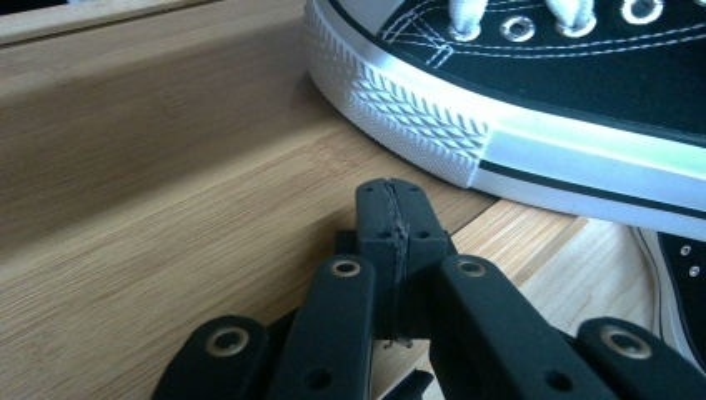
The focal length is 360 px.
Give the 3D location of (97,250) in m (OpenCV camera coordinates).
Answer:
(-0.074, 0.015, 0.103)

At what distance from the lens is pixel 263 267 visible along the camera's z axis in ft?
0.35

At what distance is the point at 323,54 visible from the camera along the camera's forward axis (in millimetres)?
133

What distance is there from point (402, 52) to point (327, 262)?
0.08 metres

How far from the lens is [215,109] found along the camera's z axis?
0.15m

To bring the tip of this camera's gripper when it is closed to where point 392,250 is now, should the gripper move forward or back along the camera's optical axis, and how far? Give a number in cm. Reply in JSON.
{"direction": "back", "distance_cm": 3.7}

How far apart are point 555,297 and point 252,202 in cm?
29.6

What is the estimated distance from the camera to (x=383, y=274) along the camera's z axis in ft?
0.26

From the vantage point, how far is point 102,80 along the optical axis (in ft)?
0.49

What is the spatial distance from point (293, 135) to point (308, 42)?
3.6cm

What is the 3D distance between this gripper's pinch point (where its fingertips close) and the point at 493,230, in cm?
3.6

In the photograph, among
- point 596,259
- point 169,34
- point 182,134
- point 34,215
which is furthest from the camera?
point 596,259

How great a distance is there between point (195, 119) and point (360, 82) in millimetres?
67

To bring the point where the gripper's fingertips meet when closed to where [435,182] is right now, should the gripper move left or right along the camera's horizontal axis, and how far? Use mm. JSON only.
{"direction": "right", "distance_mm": 20}

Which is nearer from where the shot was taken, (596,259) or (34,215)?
(34,215)

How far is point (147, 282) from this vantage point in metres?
0.10

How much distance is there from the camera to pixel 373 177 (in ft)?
0.43

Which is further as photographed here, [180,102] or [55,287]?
[180,102]

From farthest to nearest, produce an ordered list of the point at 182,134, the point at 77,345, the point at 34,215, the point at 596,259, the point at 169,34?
the point at 596,259, the point at 169,34, the point at 182,134, the point at 34,215, the point at 77,345

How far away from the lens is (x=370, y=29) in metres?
0.12

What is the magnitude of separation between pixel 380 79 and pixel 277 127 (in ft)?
0.15

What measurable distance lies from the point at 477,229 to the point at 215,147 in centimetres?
9.6

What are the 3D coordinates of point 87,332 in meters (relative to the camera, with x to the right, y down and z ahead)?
(-0.067, 0.033, 0.090)

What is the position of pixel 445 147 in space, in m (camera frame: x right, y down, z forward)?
(0.030, -0.017, 0.118)

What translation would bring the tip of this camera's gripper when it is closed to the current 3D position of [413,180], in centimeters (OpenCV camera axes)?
(1.2, -1.5, 1.8)

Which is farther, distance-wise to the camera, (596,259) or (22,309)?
(596,259)

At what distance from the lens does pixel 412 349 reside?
0.08m
